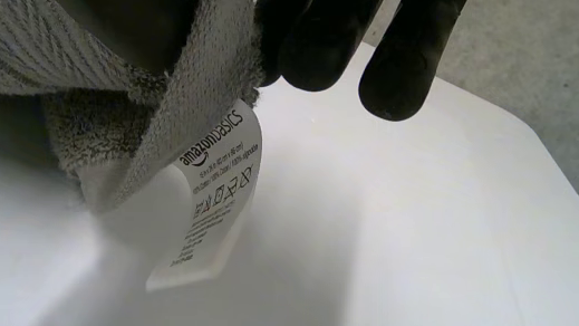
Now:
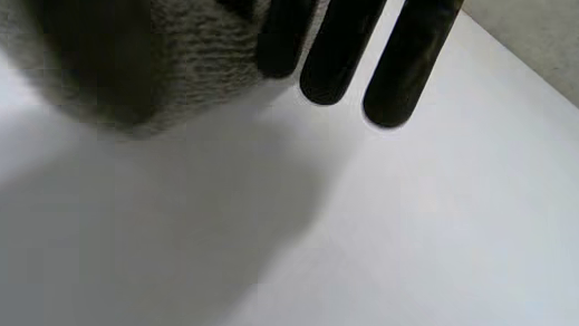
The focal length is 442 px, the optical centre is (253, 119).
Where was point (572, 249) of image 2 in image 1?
[352, 160]
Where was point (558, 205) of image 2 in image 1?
[347, 132]
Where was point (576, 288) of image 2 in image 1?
[349, 187]
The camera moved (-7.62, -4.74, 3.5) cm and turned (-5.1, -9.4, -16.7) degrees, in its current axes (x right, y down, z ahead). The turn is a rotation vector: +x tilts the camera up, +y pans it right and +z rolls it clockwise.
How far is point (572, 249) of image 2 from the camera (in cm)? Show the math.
Match in image 1: (352, 160)
Lens distortion: small
Without the rotation = (352, 160) rotated by (5.1, 9.4, 16.7) degrees = (418, 161)
Parallax in x = 418 - 572 = -154 px
Pixels from centre = 418 - 253 = 165 px
Depth = (focal length × move right - pixels from centre × move ahead) / parallax = (442 × (-7.62) - 165 × 3.5) / (-154) = (-3368.04 - 577.5) / (-154) = -3945.54 / (-154) = 25.6 cm
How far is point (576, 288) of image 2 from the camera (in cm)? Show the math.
Match in image 1: (349, 187)
Lens distortion: small
Without the rotation = (349, 187) rotated by (5.1, 9.4, 16.7) degrees = (406, 186)
Parallax in x = 406 - 576 = -170 px
Pixels from centre = 406 - 253 = 153 px
Depth = (focal length × move right - pixels from centre × move ahead) / parallax = (442 × (-7.62) - 153 × 3.5) / (-170) = (-3368.04 - 535.5) / (-170) = -3903.54 / (-170) = 23.0 cm
